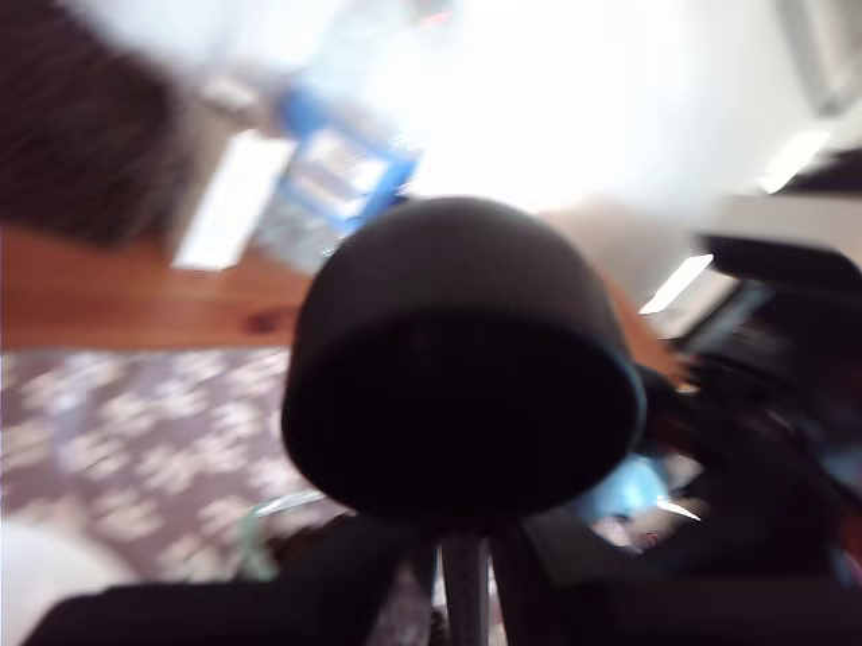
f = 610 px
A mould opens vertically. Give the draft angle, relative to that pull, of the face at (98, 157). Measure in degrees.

35°

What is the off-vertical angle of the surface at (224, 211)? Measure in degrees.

4°

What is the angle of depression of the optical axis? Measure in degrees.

21°

